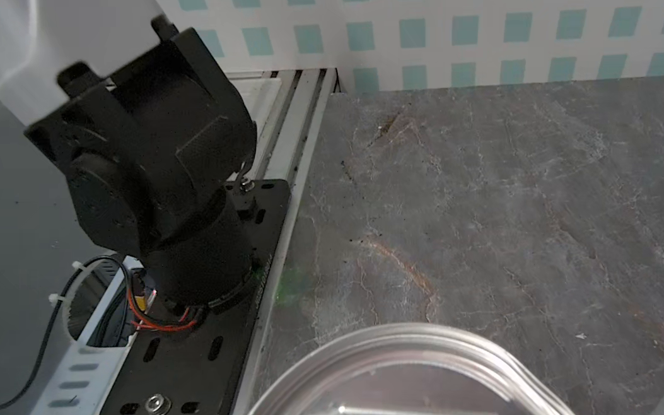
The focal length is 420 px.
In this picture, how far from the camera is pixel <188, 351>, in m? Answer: 0.274
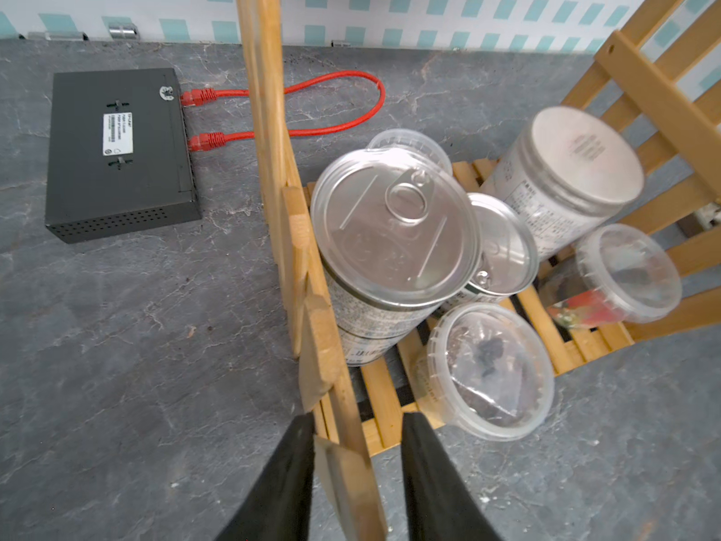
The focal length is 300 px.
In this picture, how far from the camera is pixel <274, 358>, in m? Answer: 0.228
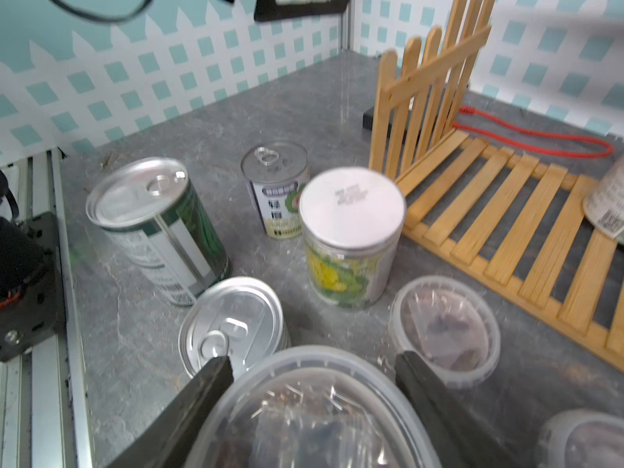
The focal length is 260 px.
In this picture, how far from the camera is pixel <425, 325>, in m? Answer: 0.188
